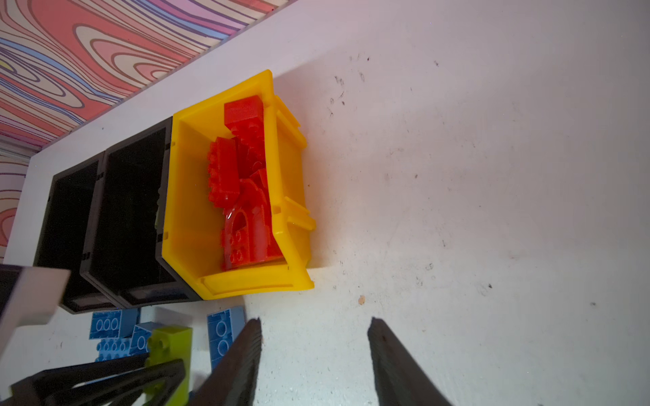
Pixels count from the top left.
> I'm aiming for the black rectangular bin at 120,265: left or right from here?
Left
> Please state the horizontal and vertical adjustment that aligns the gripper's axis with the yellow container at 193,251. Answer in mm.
113 millimeters to the left; 51 millimeters down
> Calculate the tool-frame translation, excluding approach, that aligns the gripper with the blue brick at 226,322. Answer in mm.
84 millimeters to the left; 117 millimeters down
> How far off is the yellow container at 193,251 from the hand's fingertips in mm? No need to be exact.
170 millimeters
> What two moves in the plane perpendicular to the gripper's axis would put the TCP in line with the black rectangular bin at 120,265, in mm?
224 millimeters to the left; 96 millimeters down
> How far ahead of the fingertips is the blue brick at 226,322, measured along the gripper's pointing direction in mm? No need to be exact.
93 millimeters
